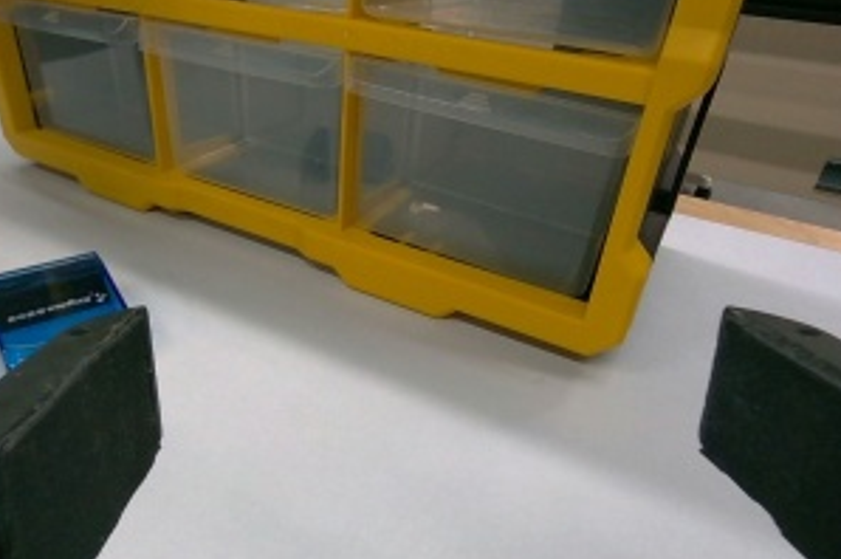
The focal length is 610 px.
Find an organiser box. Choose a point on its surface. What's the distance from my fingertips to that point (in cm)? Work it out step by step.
Where the fingertips would meet: pixel (422, 340), depth ~ 11.2 cm
Organiser box: pixel (492, 159), depth ~ 25.1 cm
Forward = object depth - fingertip depth = 25.1 - 11.2 = 13.9 cm
Right of the fingertips ~ 4.0 cm
Down from the fingertips ~ -6.4 cm
Total distance = sqrt(forward**2 + right**2 + down**2) = sqrt(13.9**2 + 4.0**2 + (-6.4)**2) = 15.8 cm
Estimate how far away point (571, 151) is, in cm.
23.1
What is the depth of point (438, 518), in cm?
18.8
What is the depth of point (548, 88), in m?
0.22
